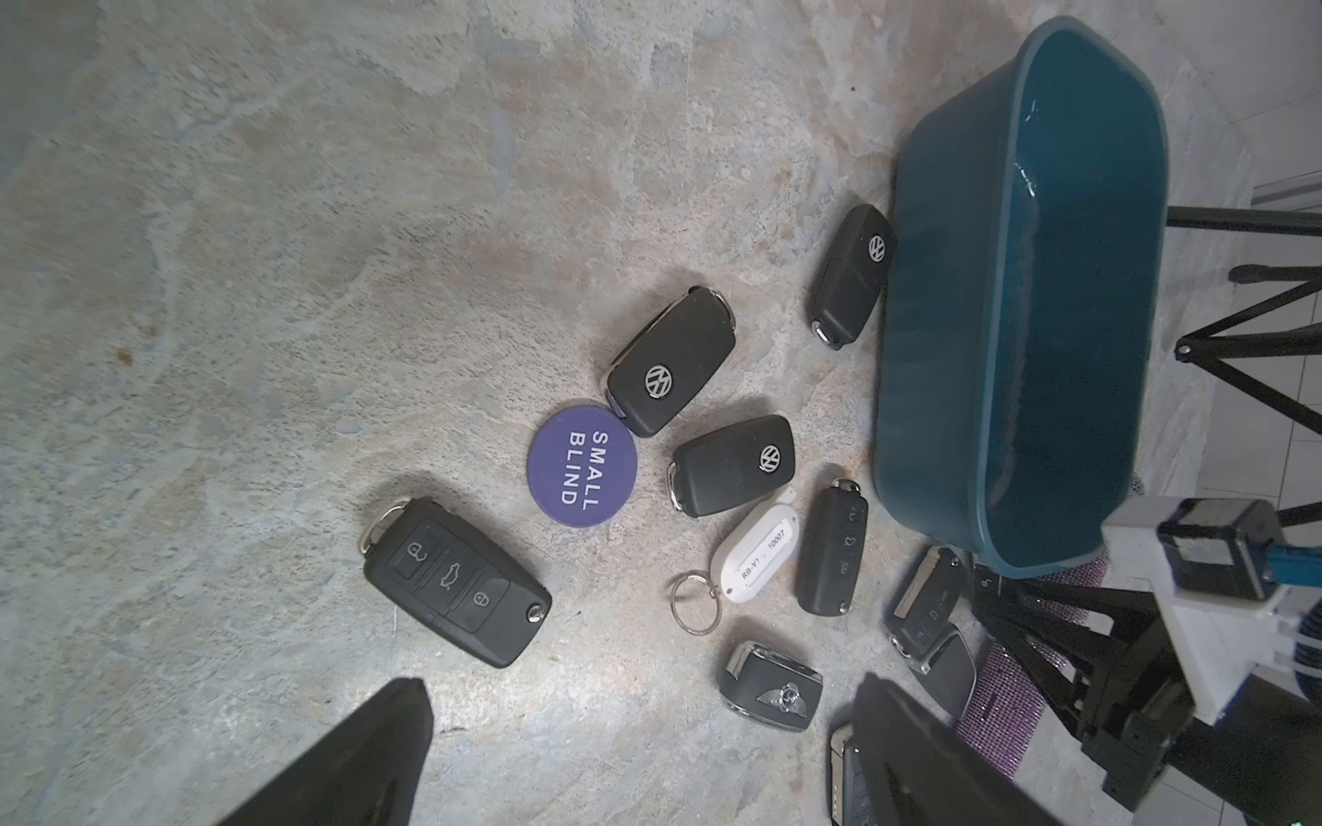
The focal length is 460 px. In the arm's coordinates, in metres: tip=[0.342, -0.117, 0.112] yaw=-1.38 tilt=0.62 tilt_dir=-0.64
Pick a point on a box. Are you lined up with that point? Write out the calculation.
Box: pixel (1026, 303)
Spot straight below the gripper: (526, 552)
Gap right in the image ≈ 0.352 m
Gap up in the image ≈ 0.118 m
Image right, in the arm's axes = (cos(yaw), sin(yaw)) = (cos(-1.38), sin(-1.38)) = (0.190, -0.982)
Image up, in the arm's axes = (-sin(yaw), cos(yaw)) = (0.982, 0.190)
Move = gap right × image right + gap up × image up = 0.352 × (0.190, -0.982) + 0.118 × (0.982, 0.190) = (0.183, -0.323) m
New position = tip + move = (0.342, -0.117) + (0.183, -0.323) = (0.525, -0.440) m
Length of the move = √(0.183² + (-0.323)²) = 0.371 m
Lined up (within 0.02 m)? 0.371 ≥ 0.02, so no
